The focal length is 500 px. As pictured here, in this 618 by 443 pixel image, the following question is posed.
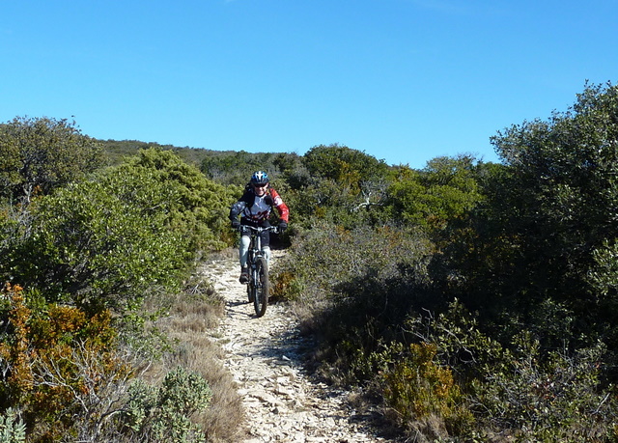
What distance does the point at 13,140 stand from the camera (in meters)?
16.4

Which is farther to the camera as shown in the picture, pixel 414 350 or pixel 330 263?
pixel 330 263

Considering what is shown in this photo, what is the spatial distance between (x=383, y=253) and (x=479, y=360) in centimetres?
421

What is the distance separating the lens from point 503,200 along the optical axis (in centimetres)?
582

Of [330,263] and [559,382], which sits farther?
[330,263]

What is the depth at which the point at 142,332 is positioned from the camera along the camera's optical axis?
5.28 meters

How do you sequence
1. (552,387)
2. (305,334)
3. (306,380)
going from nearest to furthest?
(552,387)
(306,380)
(305,334)

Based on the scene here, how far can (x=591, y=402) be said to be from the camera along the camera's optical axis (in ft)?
13.2

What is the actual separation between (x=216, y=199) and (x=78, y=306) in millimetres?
6350

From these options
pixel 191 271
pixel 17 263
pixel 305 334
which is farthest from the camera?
pixel 191 271

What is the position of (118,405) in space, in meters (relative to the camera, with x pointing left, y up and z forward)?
(1.55, -1.50, 4.03)

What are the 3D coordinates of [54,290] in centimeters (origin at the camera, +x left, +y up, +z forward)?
(249, -67, 487)

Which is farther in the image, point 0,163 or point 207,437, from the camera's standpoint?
point 0,163

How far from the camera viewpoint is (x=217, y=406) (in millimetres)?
4633

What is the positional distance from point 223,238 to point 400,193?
5.68 m

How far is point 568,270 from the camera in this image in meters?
5.10

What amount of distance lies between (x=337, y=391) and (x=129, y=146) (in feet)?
180

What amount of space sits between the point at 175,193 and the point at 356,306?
2897mm

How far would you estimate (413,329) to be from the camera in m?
5.86

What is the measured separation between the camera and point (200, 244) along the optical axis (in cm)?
964

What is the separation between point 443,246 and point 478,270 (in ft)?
2.53

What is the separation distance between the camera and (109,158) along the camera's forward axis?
21.6 m

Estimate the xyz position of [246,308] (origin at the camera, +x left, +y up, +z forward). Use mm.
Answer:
(1173, -1637, 9352)
